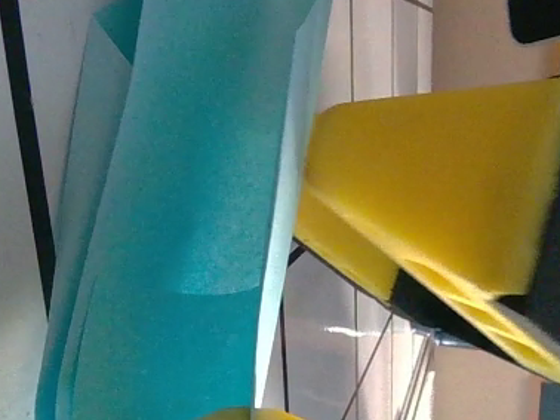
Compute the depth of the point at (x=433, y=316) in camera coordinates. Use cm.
Depth: 17.4 centimetres.
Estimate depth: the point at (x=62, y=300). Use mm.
Depth: 93 millimetres.
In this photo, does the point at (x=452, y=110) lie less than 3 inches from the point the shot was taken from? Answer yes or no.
no
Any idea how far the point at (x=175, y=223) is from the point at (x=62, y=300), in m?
Close to 0.026 metres.
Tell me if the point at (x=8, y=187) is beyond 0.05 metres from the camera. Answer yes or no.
yes
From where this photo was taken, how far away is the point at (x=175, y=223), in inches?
Close to 4.3 inches.
